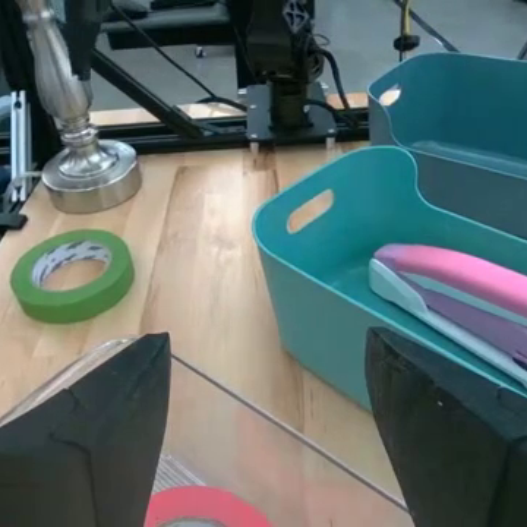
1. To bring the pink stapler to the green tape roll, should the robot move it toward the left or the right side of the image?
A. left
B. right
A.
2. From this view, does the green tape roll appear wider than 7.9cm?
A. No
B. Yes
B.
